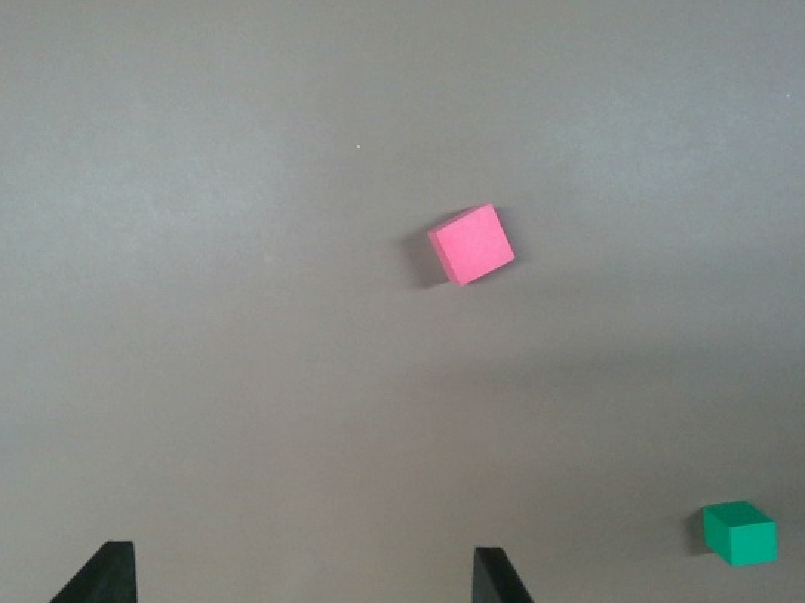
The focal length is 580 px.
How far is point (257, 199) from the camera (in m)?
0.604
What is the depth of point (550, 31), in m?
0.562
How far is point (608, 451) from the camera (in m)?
0.658
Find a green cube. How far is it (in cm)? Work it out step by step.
Position in the image: (740, 532)
Opposite edges: (739, 501), (739, 565)
Size in pixels = 565 - 501 = 64 px
Physical size ≈ 7.2 cm
Distance = focal length * physical size / size in pixels = 580 * 7.2 / 64 = 65.2 cm
